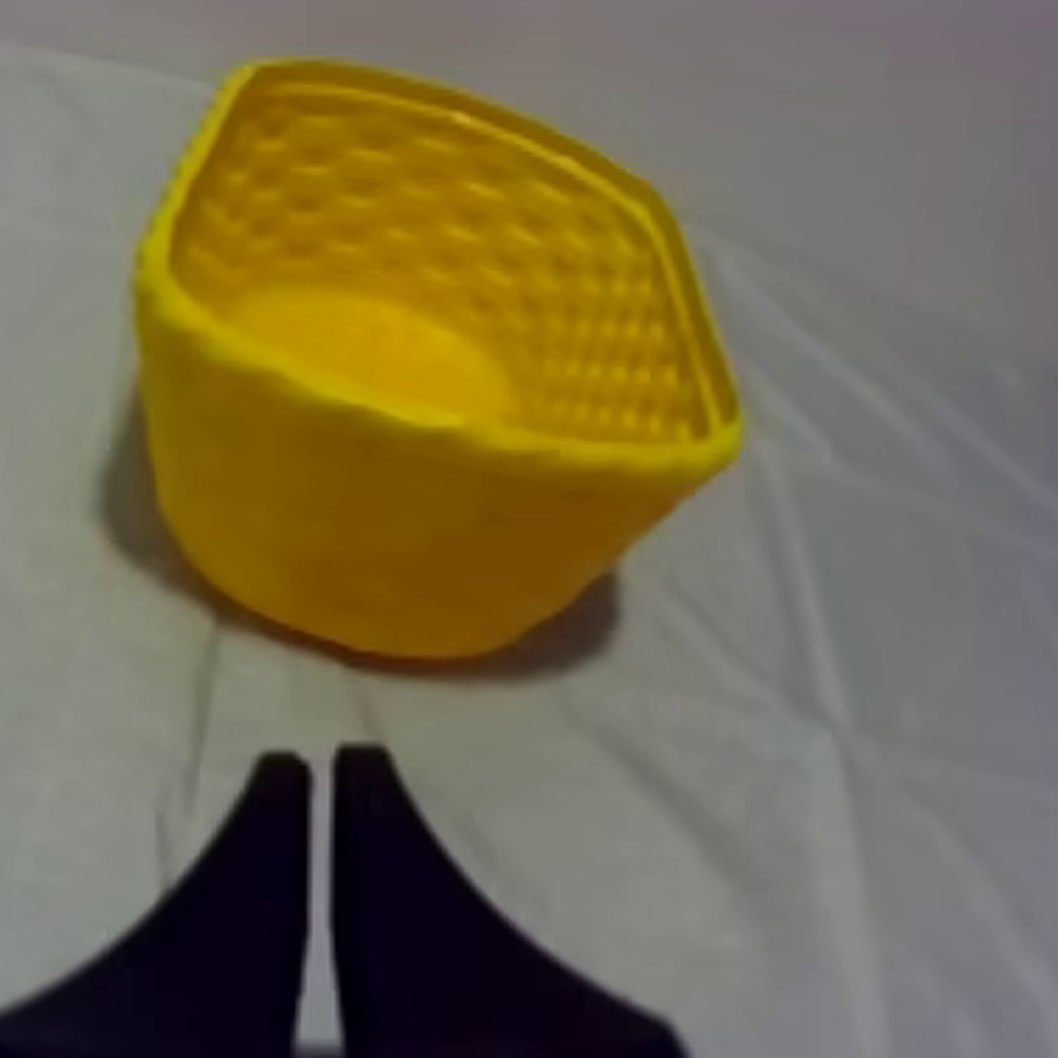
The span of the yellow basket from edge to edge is 16.3 cm.
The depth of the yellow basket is 29.8 cm.
